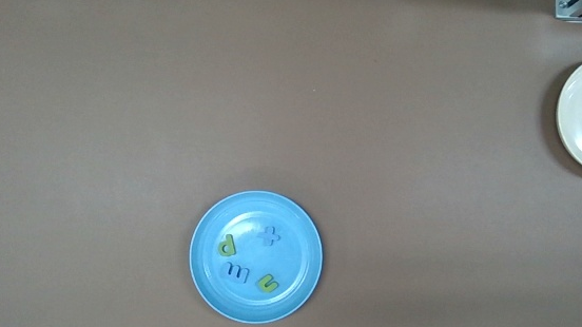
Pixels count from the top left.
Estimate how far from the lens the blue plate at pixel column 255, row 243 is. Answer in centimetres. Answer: 63.5cm
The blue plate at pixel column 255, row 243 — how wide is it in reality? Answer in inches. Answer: 7.8in
